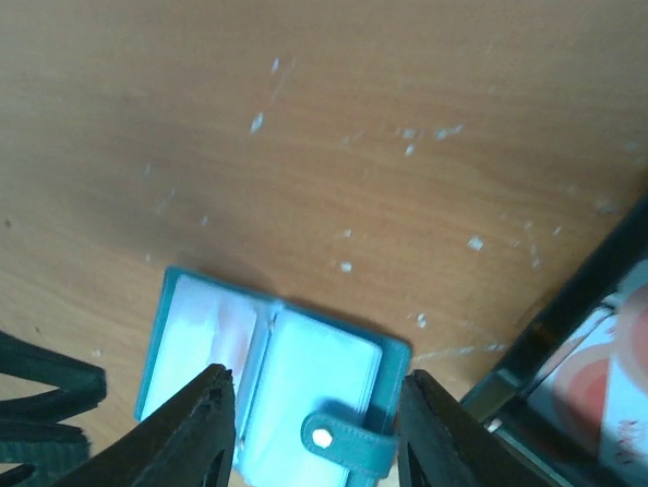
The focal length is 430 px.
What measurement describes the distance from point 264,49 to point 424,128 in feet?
0.397

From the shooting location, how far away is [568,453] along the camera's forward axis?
166mm

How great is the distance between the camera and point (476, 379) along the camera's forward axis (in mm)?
202

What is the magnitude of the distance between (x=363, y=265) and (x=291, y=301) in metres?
0.048

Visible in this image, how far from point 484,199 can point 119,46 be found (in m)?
0.300

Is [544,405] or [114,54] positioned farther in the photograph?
[114,54]

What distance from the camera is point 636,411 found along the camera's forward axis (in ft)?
0.519

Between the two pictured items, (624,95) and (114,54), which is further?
(114,54)

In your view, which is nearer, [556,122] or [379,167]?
[556,122]

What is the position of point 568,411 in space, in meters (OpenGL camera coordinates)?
(0.098, -0.067, -0.172)

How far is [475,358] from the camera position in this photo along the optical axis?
20.3 cm

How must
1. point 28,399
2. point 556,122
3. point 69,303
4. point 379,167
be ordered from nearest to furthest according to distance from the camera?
1. point 28,399
2. point 556,122
3. point 379,167
4. point 69,303

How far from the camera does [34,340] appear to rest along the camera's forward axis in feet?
1.105

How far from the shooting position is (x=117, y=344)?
11.77 inches

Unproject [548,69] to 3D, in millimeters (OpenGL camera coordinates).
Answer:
(106, 83, -202)

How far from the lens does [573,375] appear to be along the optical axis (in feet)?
0.556

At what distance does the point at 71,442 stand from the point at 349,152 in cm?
18.3

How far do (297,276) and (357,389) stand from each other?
0.070 meters

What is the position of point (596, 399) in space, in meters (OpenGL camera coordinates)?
(0.105, -0.060, -0.166)

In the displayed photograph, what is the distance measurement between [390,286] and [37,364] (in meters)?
0.159

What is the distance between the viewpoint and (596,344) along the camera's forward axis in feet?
0.536

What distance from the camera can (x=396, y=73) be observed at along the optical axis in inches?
9.17

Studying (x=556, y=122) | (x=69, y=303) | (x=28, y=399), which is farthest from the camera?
(x=69, y=303)
